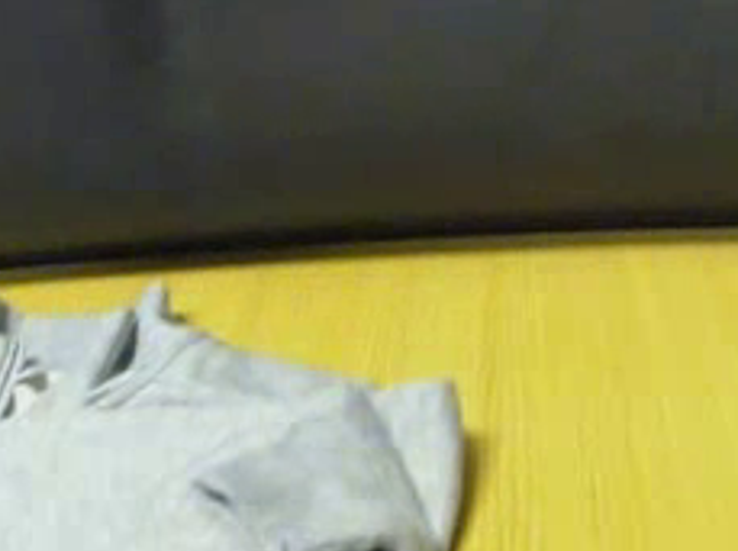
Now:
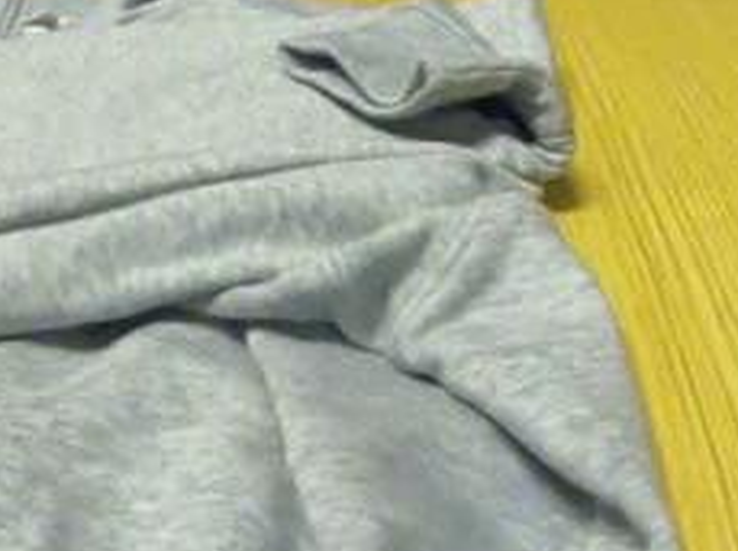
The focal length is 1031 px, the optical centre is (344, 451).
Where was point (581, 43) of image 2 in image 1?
[521, 386]
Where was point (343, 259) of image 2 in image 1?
out of view
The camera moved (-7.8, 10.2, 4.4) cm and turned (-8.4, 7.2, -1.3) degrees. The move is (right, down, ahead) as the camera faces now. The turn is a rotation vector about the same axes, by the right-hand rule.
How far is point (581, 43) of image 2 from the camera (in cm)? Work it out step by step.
Match in image 1: (521, 386)
Lens distortion: too large to triangulate
Estimated depth ≈ 40.2 cm
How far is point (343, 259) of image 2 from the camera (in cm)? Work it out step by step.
Match in image 1: out of view, so can't triangulate
Estimated depth ≈ 24.3 cm
